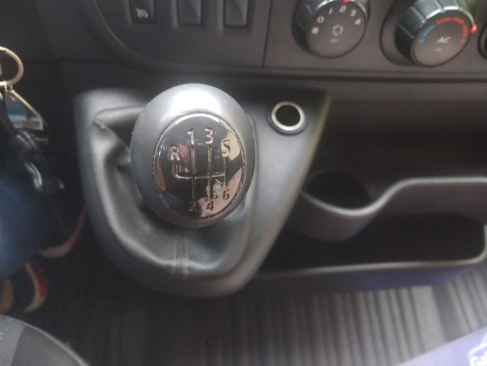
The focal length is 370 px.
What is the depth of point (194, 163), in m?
0.144
